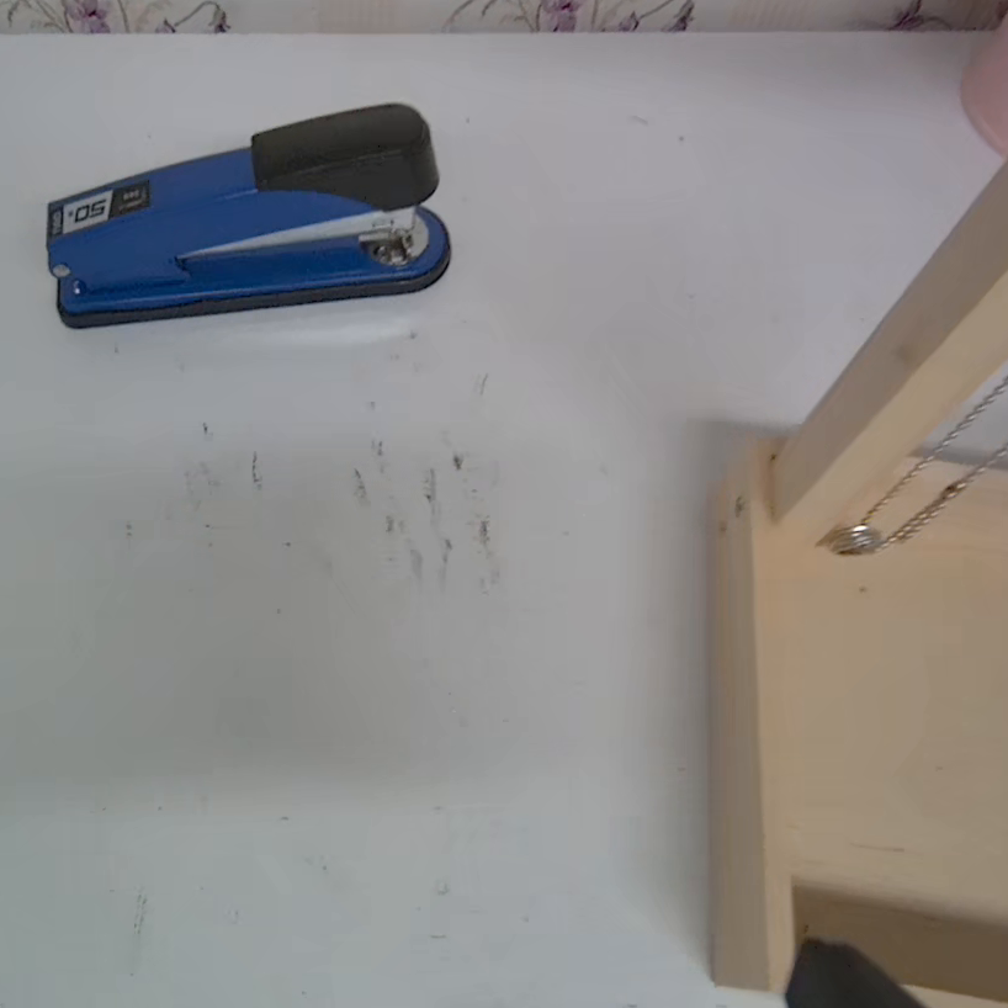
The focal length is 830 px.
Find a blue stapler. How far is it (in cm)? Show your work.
Pixel: (291, 218)
Endpoints: (50, 259), (433, 191)
Apparent size = sqrt((433 - 50)^2 + (259 - 191)^2) = 389 px
True size ≈ 14.2 cm
Distance = focal length * true size / apparent size = 830 * 14.2 / 389 = 30.3 cm
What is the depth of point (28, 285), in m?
0.335
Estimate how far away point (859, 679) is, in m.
0.266
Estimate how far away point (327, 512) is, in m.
0.293
